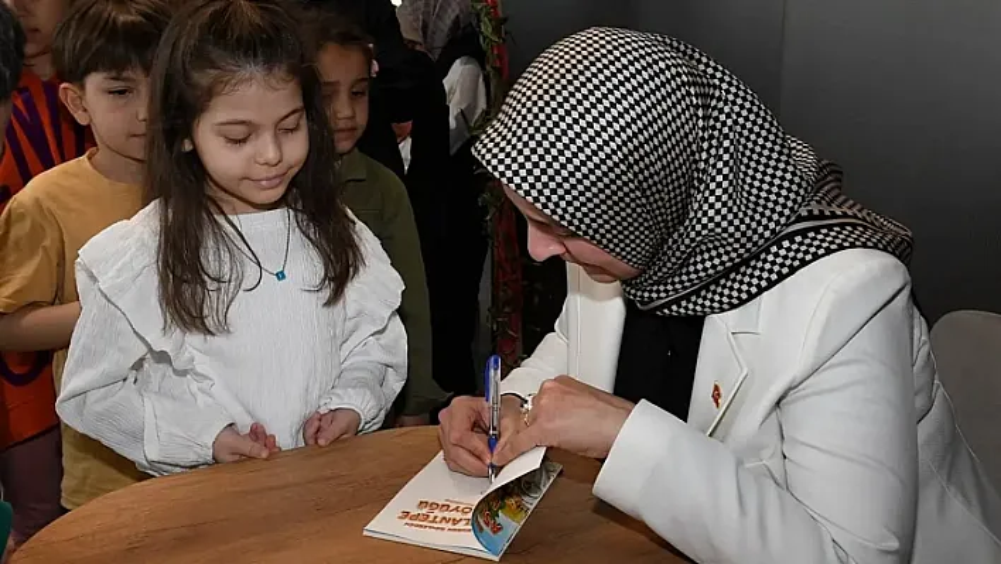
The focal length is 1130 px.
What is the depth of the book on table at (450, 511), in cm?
161.4
